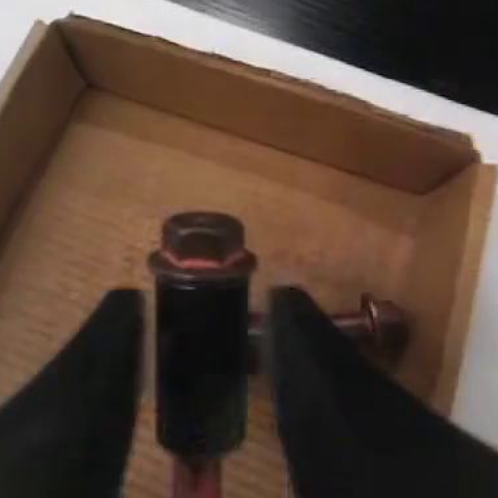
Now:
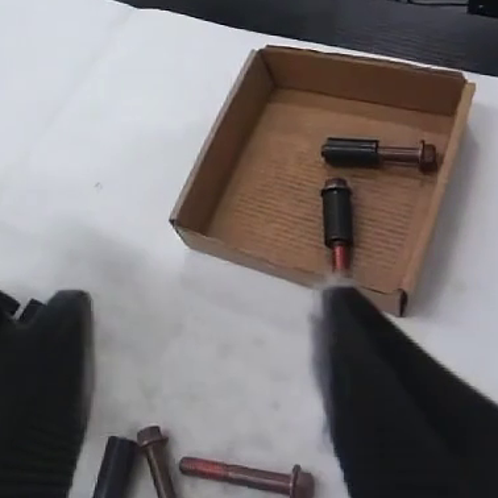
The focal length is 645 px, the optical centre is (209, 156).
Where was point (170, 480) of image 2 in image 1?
out of view
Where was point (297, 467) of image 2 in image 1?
out of view
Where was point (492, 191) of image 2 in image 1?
[493, 366]
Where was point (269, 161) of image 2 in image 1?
[65, 263]
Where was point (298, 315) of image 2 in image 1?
out of view
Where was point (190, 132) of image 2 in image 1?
out of view
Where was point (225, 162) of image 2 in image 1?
out of view
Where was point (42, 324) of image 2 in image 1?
on the gripper
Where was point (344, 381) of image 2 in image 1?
on the gripper
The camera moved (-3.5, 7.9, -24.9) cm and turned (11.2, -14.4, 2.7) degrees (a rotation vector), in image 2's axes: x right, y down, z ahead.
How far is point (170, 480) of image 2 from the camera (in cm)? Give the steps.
In image 1: out of view, so can't triangulate
Estimated depth ~ 36.7 cm
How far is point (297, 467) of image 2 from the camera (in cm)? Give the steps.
In image 1: out of view, so can't triangulate
Estimated depth ~ 34.9 cm
